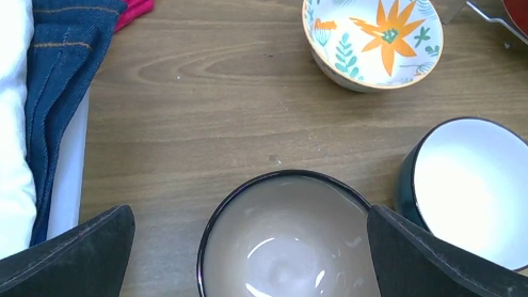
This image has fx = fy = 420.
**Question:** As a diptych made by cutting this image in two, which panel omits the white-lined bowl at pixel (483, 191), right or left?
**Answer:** left

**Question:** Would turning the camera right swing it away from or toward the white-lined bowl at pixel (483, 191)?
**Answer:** toward

